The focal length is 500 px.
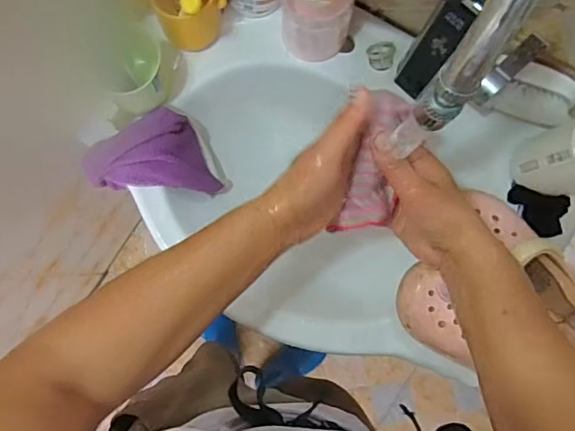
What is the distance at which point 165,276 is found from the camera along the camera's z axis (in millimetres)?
369

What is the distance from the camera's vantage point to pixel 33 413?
284mm

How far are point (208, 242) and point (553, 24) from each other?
41.9 centimetres

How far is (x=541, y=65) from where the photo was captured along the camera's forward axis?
1.975 ft

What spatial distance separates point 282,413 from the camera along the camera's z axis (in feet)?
1.420

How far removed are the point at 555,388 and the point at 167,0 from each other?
52.3cm

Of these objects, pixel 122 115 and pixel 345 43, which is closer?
pixel 122 115

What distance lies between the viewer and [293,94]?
72.6 cm

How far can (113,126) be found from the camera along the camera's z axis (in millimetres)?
599

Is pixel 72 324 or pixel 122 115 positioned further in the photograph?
pixel 122 115

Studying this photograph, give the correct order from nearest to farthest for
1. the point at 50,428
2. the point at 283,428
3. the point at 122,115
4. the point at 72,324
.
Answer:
1. the point at 50,428
2. the point at 72,324
3. the point at 283,428
4. the point at 122,115

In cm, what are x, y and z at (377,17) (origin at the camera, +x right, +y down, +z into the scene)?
(11.0, -25.6, 67.3)

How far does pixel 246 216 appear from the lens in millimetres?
396

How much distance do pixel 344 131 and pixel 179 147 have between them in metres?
0.311

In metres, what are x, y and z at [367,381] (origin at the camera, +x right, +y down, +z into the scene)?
(0.195, 0.432, 1.372)

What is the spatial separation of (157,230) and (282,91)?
0.877 ft

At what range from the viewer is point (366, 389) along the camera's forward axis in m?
1.373

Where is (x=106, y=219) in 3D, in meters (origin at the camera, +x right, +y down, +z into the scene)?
(-0.398, 0.009, 1.046)

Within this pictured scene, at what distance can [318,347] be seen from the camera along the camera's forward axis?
644mm

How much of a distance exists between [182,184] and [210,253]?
0.281 meters

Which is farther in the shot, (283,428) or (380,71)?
(380,71)

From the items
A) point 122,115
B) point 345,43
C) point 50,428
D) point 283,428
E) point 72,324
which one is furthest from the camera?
point 345,43

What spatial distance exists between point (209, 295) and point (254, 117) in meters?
0.396
